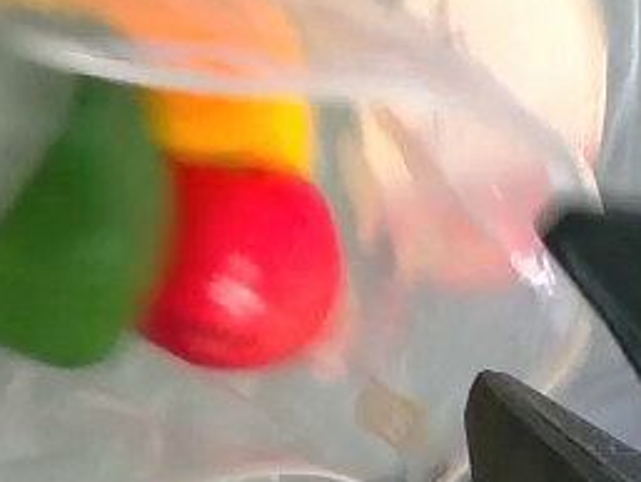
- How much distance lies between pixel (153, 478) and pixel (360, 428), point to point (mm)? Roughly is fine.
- 138 mm
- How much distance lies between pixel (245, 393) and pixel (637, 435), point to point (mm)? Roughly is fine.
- 395 mm
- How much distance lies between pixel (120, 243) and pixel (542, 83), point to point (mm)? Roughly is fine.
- 394 mm
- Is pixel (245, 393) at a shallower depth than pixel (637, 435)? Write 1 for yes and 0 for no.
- 1
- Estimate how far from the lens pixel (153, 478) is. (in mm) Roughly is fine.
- 459 mm
